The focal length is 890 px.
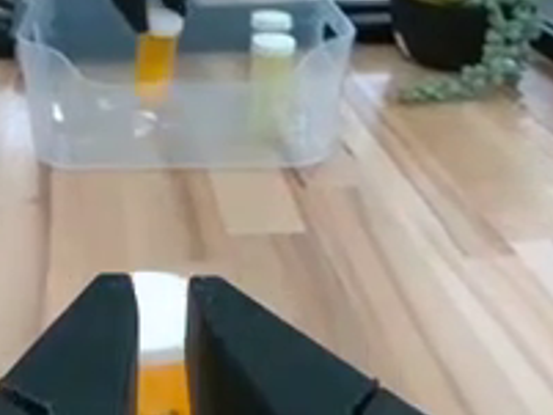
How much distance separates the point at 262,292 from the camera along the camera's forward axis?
0.425 metres

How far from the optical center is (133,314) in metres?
0.095

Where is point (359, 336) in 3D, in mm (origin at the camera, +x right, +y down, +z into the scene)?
(32, 54, 400)

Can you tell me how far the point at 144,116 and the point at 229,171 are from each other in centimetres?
6.2

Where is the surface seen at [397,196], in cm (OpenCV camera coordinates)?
(6.4, -0.7, 52.3)

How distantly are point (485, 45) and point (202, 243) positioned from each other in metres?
0.323

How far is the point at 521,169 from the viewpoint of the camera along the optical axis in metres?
0.566

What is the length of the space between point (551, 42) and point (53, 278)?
481 mm

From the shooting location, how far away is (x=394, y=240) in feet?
1.565

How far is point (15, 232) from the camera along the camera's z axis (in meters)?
0.458

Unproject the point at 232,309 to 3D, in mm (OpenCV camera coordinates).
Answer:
(-5, 11, 97)

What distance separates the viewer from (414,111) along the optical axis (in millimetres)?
642

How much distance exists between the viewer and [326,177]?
1.770 ft

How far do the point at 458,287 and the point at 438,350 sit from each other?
0.052m

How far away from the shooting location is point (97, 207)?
49.0 centimetres

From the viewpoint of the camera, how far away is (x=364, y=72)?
70.8 centimetres

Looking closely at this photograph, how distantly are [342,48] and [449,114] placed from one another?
0.457ft
